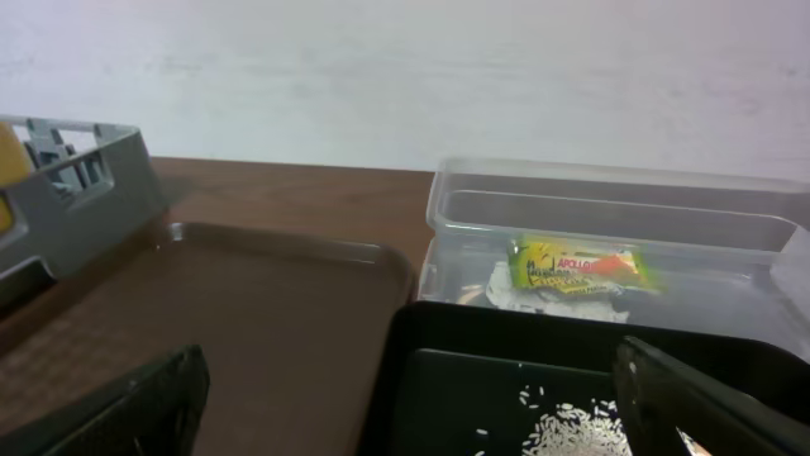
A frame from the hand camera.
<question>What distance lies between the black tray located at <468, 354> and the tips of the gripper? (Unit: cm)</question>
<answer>Approximately 23 cm.</answer>
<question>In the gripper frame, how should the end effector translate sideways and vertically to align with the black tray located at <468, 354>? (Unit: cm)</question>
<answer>5 cm to the right, 15 cm down.</answer>
